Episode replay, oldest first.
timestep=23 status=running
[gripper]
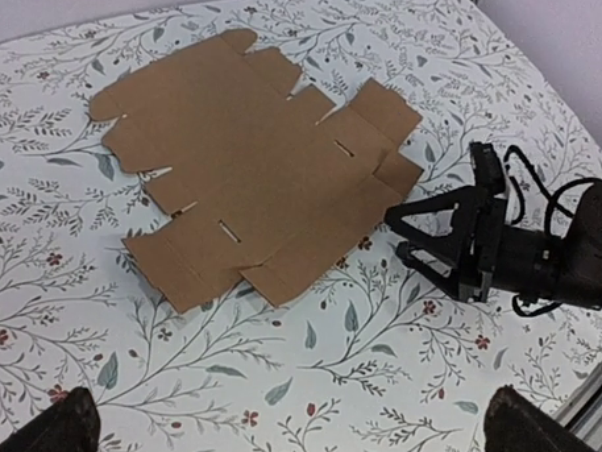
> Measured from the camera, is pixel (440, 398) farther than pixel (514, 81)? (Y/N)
N
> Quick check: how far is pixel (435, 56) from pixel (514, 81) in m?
0.163
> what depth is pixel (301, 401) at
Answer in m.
0.379
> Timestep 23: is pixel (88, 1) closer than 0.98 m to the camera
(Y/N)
Y
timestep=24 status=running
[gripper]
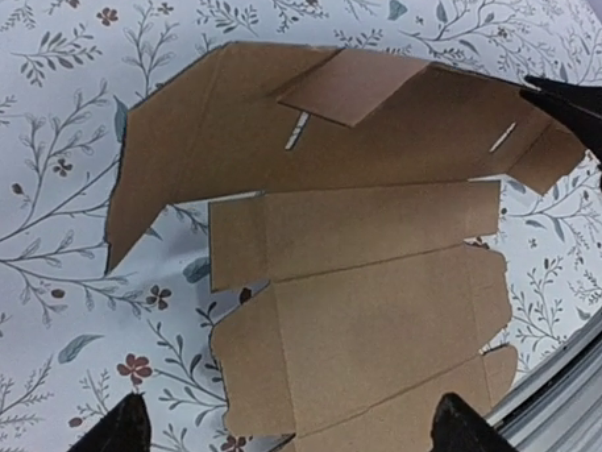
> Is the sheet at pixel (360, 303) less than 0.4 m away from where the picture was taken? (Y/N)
Y
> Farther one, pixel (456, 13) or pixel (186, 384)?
pixel (456, 13)
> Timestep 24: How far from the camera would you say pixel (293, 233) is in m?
0.253
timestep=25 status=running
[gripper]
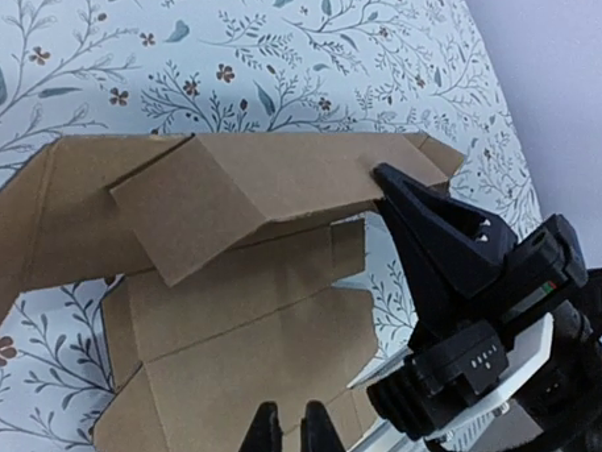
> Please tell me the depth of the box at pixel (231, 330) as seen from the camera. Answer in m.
0.270
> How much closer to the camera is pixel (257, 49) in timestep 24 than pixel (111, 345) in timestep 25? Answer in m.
0.076
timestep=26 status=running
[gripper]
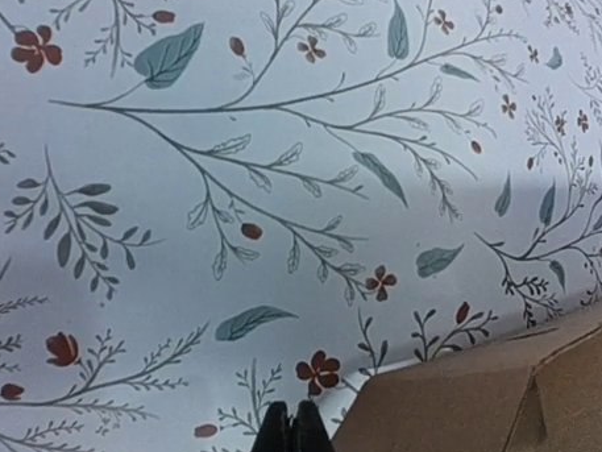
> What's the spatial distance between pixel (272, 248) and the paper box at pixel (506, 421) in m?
0.103
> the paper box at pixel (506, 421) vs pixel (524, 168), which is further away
pixel (524, 168)
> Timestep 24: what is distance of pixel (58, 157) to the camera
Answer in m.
0.258
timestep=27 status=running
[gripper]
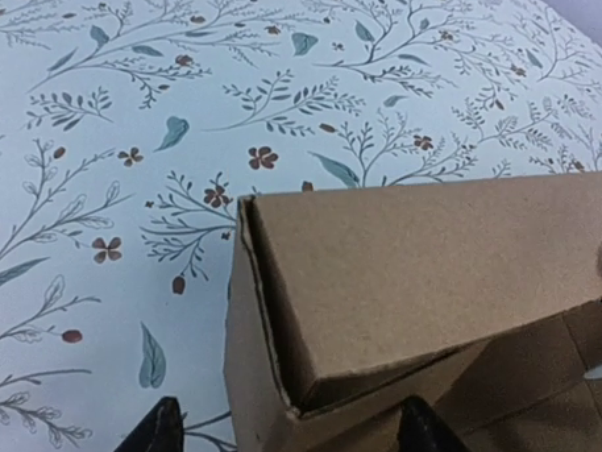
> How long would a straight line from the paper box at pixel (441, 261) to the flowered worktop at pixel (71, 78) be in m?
0.239
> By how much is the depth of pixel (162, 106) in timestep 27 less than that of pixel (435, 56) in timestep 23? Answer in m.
0.427
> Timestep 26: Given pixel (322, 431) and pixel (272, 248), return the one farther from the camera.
pixel (272, 248)
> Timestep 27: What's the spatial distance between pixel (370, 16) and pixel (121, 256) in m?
0.292
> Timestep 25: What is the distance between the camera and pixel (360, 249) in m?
0.386
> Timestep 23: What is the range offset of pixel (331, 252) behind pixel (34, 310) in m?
0.095
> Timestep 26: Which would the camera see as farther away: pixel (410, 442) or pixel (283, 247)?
pixel (283, 247)
